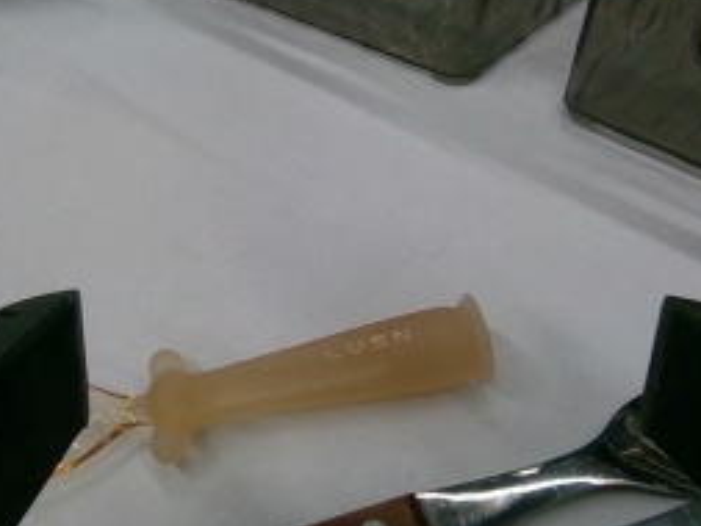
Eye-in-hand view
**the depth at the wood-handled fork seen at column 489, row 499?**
The estimated depth of the wood-handled fork seen at column 489, row 499 from the camera is 123 millimetres.

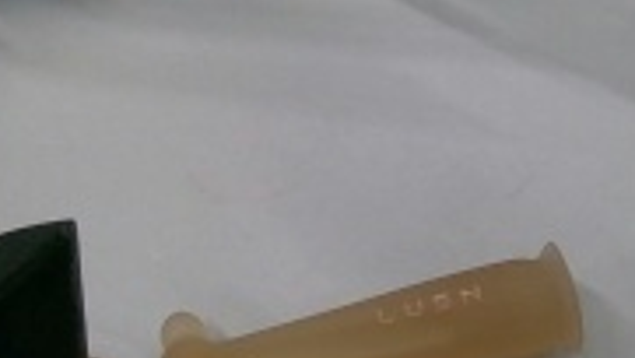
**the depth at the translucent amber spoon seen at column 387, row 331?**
The estimated depth of the translucent amber spoon seen at column 387, row 331 from the camera is 138 millimetres.

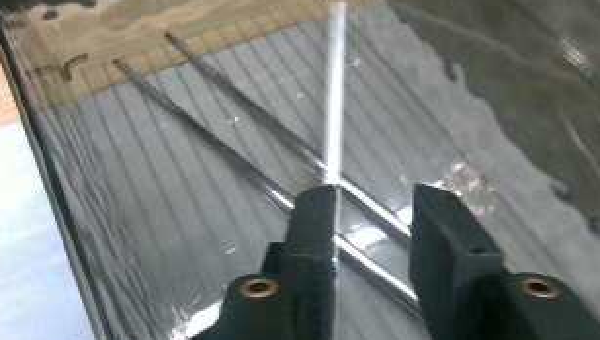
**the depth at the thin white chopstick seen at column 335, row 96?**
The estimated depth of the thin white chopstick seen at column 335, row 96 from the camera is 220 millimetres.

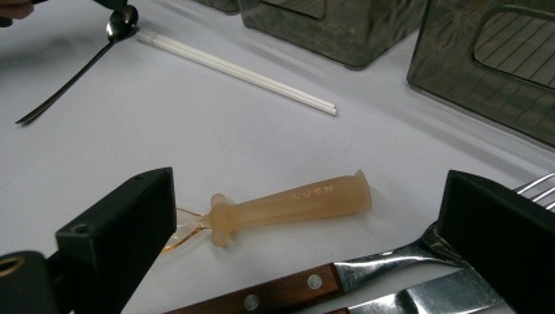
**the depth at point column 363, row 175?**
The estimated depth of point column 363, row 175 from the camera is 138 millimetres.

